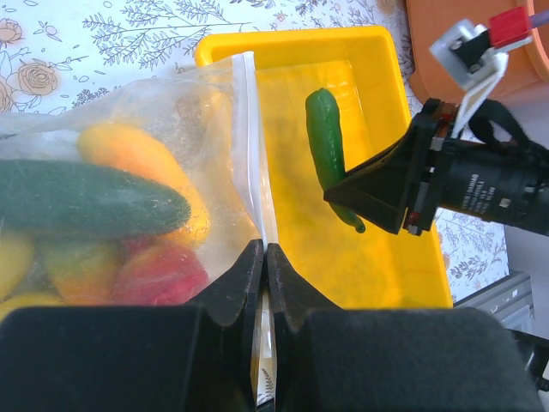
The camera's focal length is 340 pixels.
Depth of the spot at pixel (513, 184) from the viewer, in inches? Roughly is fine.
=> About 9 in
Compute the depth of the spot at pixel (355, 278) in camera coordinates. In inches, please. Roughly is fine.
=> About 17 in
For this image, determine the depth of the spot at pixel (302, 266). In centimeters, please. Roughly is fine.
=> About 39 cm
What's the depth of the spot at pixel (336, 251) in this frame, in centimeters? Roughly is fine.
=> About 42 cm
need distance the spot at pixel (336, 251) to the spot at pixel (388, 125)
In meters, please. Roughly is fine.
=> About 0.17 m
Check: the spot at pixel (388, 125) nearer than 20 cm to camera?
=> No
